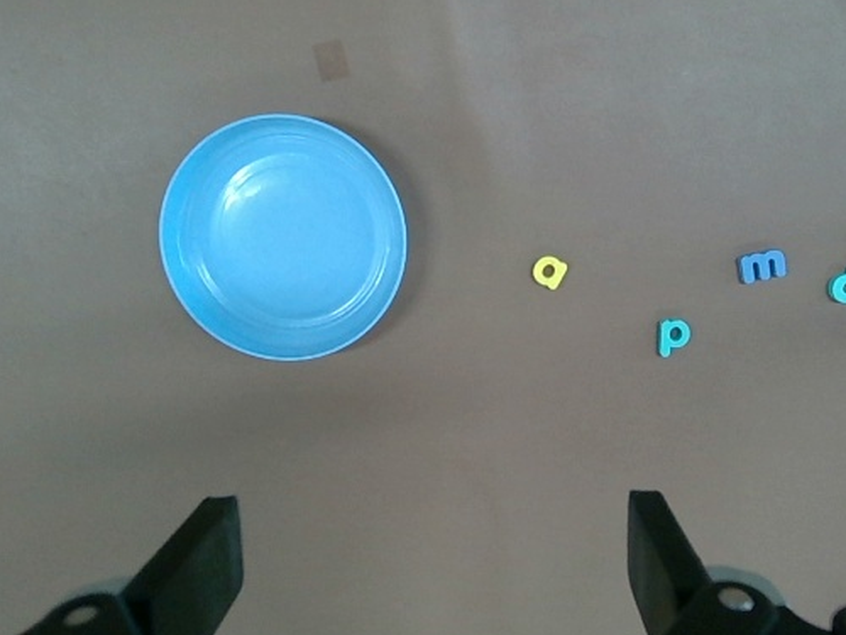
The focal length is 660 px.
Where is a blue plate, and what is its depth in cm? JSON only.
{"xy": [280, 224], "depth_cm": 53.9}
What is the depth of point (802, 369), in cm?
56.7
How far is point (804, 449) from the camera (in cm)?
57.8
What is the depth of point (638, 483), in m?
0.581
